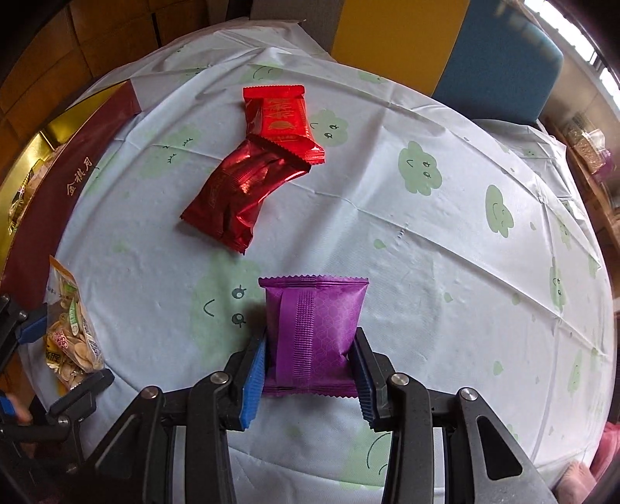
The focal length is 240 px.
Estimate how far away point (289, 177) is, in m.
0.133
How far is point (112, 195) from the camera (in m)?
0.142
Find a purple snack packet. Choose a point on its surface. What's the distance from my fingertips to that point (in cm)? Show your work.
Where the fingertips would meet: pixel (310, 336), depth ≈ 12.9 cm
Purple snack packet: pixel (314, 330), depth ≈ 9.9 cm
Ahead = object depth - fingertip depth = 9.9 - 12.9 = -3.0 cm
Right of the fingertips ≈ 0.2 cm
Down from the fingertips ≈ -1.1 cm
Straight-line distance = sqrt(ahead^2 + right^2 + down^2) = sqrt((-3.0)^2 + 0.2^2 + (-1.1)^2) = 3.2 cm
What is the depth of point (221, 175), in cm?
12.5
